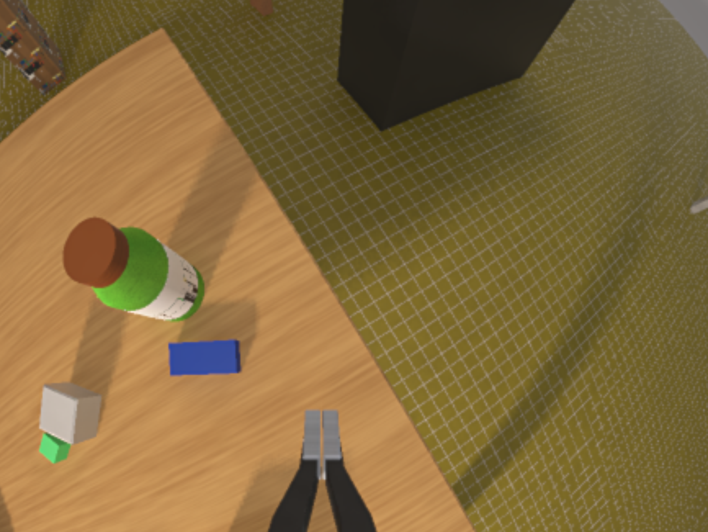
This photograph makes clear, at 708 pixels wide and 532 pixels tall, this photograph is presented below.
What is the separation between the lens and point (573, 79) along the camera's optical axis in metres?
1.242

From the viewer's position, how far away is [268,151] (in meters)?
0.985

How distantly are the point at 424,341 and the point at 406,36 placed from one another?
0.729 metres

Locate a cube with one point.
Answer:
[54,447]

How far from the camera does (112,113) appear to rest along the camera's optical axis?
0.856 feet

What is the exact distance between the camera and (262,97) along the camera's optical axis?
3.384 ft

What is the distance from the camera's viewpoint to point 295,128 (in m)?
1.012

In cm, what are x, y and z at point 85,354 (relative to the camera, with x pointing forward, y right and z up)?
(21.0, -20.2, -6.2)

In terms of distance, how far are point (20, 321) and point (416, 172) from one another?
983 mm

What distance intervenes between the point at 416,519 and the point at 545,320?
912mm

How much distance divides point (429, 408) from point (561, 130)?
110.1cm

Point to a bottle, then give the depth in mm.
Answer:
[133,270], 142 mm

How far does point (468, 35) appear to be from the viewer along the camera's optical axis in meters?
0.758

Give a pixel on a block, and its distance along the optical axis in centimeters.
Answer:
(205,357), 20.9 centimeters

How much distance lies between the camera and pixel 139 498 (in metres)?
0.189

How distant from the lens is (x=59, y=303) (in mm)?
216

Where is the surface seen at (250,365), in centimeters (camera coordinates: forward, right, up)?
(22.4, -6.8, -6.6)
